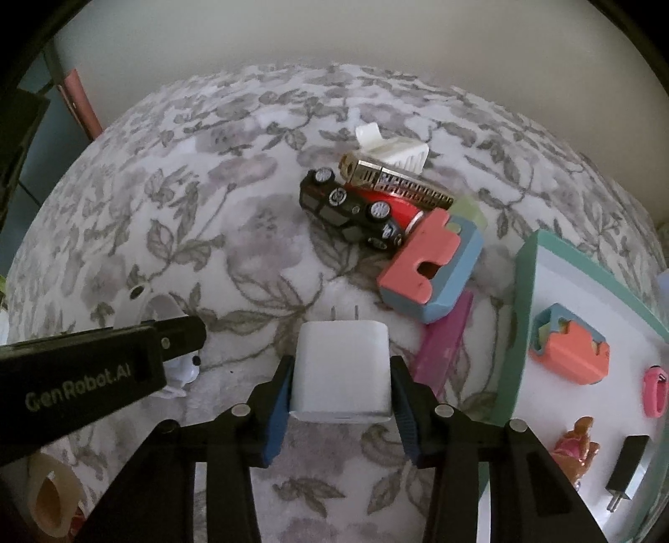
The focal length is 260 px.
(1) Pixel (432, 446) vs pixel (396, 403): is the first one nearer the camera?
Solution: Yes
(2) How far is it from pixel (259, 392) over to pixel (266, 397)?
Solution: 0.005 m
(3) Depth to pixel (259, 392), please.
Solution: 0.086 m
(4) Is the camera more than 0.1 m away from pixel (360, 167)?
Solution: Yes
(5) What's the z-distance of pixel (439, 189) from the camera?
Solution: 0.155 m
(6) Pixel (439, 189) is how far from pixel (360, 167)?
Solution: 0.063 m
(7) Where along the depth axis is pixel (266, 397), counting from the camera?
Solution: 0.083 m
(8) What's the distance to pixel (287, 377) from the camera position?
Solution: 0.097 m
